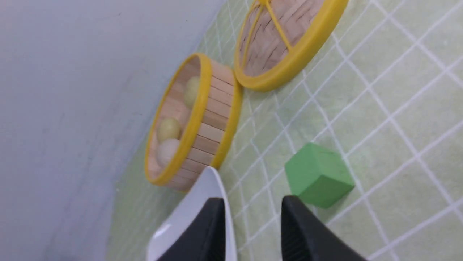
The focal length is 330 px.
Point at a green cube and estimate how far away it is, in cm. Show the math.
Location: (320, 181)
Opposite edges: (298, 151), (336, 200)
Size in pixels = sqrt((336 - 298)^2 + (200 - 151)^2) = 62 px
Actual size ≈ 5.0 cm
Distance from the camera = focal length * actual size / size in pixels = 330 * 5.0 / 62 = 26.6 cm
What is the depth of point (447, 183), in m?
0.197
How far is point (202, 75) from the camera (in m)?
0.464
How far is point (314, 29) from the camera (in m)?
0.350
